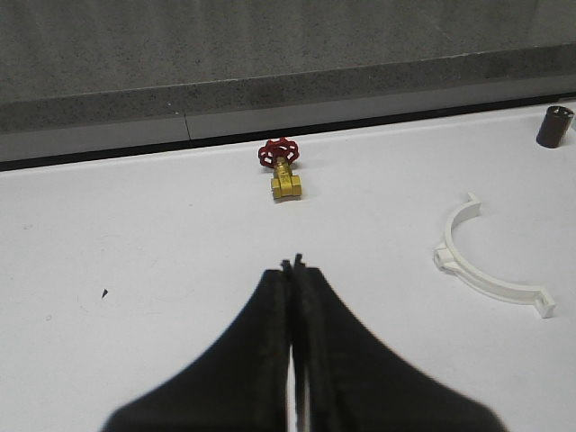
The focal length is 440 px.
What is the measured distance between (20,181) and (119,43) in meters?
0.24

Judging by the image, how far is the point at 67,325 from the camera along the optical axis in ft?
1.33

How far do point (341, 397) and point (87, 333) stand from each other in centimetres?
39.6

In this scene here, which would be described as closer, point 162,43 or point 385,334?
point 385,334

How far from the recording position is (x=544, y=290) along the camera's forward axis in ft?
1.29

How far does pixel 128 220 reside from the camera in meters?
0.51

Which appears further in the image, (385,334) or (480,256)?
(480,256)

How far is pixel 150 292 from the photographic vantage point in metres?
0.43

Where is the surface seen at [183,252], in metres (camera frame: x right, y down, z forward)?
(-0.112, 0.060, 0.468)

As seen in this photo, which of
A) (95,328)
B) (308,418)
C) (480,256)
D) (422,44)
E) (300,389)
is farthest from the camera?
(422,44)

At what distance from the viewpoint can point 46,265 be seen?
0.46 meters

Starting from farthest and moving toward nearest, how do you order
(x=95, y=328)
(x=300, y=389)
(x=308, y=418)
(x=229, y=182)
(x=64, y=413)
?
(x=229, y=182) > (x=95, y=328) > (x=64, y=413) > (x=300, y=389) > (x=308, y=418)

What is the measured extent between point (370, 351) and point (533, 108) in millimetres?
680

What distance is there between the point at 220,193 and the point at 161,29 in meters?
0.32

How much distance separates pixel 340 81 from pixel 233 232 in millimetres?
245

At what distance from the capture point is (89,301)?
0.43m

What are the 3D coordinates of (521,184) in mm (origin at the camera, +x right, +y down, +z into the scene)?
(275, -14, 526)

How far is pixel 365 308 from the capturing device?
40.8 centimetres

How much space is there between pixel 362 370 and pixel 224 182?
1.619 feet

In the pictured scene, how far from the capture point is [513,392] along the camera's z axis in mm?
343

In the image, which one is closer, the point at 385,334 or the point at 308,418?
the point at 308,418

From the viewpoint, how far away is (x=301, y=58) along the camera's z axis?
1.934 feet

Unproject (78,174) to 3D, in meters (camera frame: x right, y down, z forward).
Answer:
(-0.273, -0.028, 0.578)
